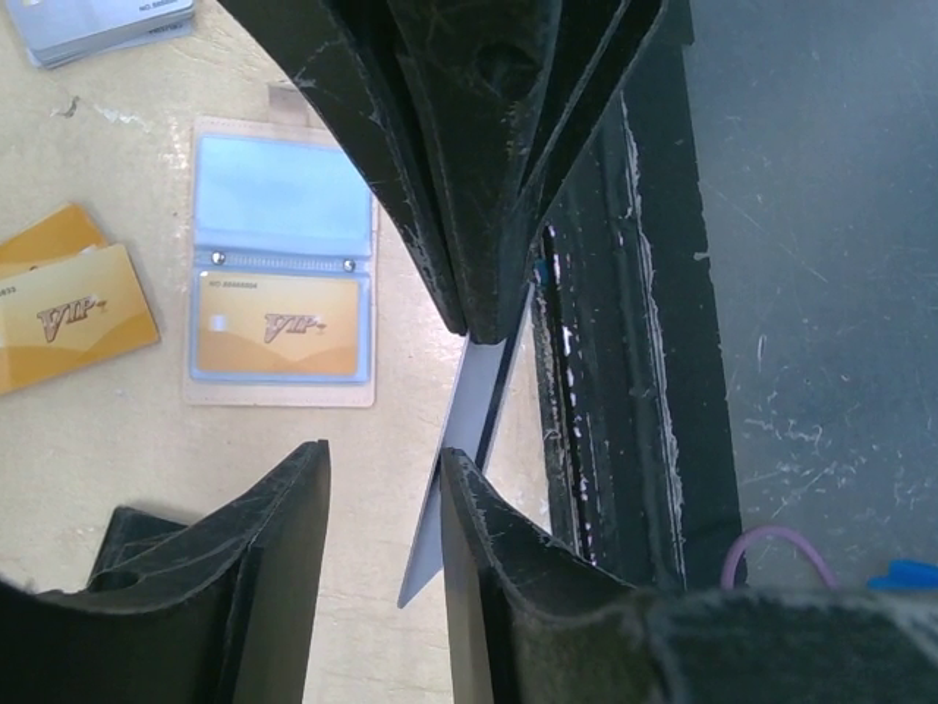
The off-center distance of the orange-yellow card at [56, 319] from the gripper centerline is 0.17 m to the left.
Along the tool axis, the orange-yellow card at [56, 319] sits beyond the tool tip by 0.15 m.
